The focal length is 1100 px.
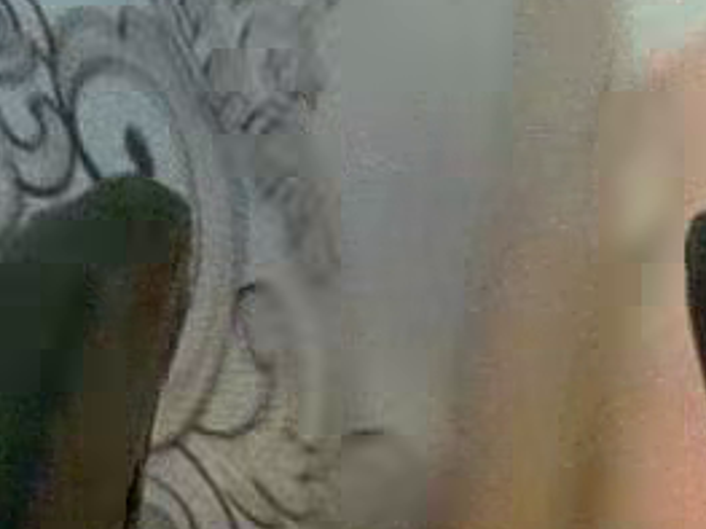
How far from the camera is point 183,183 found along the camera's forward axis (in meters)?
0.154

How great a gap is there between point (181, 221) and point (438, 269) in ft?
0.490

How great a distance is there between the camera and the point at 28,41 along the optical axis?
130mm

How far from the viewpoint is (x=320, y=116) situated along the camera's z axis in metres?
0.203

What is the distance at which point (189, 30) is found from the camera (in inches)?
6.52

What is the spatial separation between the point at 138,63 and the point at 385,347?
0.081m

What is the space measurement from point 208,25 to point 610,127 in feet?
0.834

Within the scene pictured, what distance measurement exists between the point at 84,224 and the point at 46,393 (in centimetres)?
2.2

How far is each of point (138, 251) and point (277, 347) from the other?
0.086 meters

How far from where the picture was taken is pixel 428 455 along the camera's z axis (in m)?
0.215

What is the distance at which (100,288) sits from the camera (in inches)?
3.07

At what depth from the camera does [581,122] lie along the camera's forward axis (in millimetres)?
393

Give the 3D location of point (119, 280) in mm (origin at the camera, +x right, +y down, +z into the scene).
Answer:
(-17, 1, 80)

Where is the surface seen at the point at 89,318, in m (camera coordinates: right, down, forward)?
(-0.018, 0.004, 0.075)

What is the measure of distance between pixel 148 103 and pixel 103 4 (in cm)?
1.5

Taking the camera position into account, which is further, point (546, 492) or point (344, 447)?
point (546, 492)

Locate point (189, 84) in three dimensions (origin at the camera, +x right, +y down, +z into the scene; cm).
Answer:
(-2.5, -2.7, 16.2)

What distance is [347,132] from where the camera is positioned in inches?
8.37

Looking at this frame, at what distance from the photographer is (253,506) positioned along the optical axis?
0.153 meters
